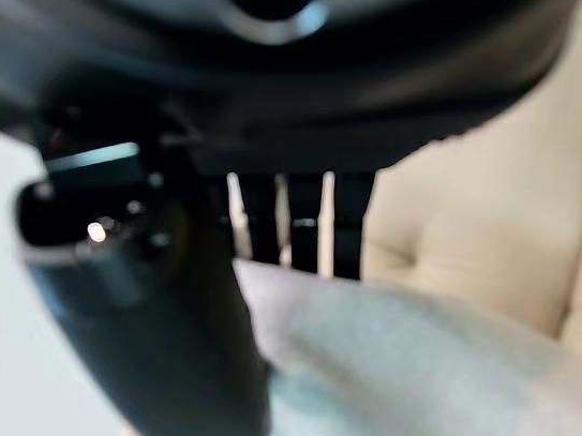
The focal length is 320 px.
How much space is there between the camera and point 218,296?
0.071 m

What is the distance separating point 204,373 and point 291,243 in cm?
8.2

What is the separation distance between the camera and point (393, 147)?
2.76 inches

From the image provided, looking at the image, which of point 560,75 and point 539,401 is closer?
point 539,401

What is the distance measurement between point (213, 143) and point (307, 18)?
0.028 metres

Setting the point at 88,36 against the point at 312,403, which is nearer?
the point at 88,36

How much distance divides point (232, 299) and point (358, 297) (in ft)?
0.237

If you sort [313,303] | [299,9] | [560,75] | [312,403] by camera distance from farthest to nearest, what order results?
[560,75] → [313,303] → [312,403] → [299,9]

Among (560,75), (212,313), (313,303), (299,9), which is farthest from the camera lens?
(560,75)

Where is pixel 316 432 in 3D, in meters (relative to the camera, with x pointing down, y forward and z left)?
(0.071, 0.103, -0.008)

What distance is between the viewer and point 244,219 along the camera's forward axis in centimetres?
13.9

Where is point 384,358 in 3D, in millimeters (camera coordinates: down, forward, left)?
(53, 118, -35)

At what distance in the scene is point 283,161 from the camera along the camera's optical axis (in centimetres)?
7.3

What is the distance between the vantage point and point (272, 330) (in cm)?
12.5

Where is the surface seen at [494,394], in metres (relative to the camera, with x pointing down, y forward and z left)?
(0.065, 0.113, -0.075)

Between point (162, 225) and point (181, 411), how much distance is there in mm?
45

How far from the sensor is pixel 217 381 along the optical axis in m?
0.074

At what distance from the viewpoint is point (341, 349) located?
4.73 inches

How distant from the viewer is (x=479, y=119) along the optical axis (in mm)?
65

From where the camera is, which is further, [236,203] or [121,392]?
[236,203]

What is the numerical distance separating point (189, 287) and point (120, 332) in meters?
0.014

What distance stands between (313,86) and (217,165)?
0.029 meters

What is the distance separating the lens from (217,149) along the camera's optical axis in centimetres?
6.7
